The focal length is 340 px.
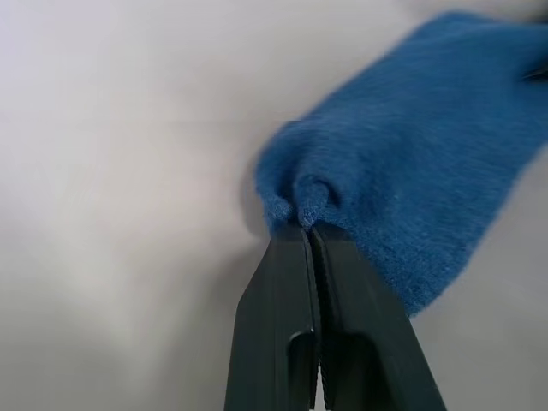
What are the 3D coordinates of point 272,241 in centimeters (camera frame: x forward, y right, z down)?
(7.8, -0.1, 0.8)

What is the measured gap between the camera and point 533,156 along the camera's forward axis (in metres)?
0.128

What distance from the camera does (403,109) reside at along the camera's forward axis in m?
0.124

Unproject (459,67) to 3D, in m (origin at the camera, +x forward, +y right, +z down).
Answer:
(0.141, 0.078, -0.059)

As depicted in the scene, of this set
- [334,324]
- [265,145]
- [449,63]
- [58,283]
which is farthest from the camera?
[449,63]

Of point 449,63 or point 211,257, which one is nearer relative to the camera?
point 211,257

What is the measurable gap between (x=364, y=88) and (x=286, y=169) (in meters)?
0.054

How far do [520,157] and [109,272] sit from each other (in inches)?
5.76

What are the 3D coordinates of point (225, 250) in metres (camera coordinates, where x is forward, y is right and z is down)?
(0.099, -0.014, 0.013)

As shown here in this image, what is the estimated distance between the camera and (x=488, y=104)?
135 millimetres

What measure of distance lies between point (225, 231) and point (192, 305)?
23mm

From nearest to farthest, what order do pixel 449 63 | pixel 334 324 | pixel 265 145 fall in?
pixel 334 324 < pixel 265 145 < pixel 449 63

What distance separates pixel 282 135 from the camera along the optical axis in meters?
0.113

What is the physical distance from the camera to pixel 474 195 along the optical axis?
0.112 metres

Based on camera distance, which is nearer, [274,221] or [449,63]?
[274,221]

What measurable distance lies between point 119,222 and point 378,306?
3.02 inches

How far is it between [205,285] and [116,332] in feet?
0.082

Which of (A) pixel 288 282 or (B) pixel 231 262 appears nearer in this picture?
(A) pixel 288 282

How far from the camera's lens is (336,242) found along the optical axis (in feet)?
0.254

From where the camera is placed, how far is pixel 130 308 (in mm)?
88

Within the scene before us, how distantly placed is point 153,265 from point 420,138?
9.7 centimetres

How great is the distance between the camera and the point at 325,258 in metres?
0.073

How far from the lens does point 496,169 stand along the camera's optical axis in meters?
0.120
